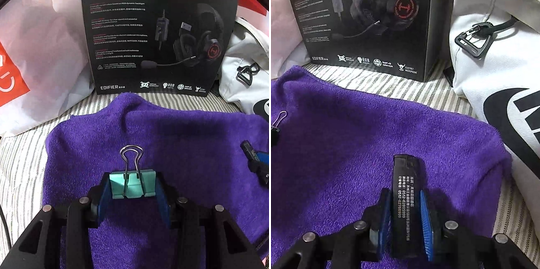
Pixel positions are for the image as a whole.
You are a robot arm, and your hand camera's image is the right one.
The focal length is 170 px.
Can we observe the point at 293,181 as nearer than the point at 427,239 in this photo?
No

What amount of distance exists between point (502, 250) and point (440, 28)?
0.681ft

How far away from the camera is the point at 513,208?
11.8 cm

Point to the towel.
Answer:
(348,143)

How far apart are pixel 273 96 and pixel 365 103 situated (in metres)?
0.149

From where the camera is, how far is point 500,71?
10.6 cm

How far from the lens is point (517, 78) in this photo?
0.305 feet

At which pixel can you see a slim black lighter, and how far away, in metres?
(405, 200), 0.112 metres

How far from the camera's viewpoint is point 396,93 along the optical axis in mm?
198

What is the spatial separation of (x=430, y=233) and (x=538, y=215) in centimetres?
9.9

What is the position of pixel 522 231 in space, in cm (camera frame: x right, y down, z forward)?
(10.9, 8.6, 10.4)

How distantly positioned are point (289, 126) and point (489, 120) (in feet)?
0.700

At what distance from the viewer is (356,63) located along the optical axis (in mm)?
221

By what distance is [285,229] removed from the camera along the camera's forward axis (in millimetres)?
102

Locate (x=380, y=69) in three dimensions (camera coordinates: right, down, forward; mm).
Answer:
(-35, -91, 217)

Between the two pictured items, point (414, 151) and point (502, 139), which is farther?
point (414, 151)

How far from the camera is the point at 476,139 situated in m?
0.116

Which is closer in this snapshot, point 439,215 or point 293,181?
point 439,215

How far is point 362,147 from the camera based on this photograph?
0.147 meters
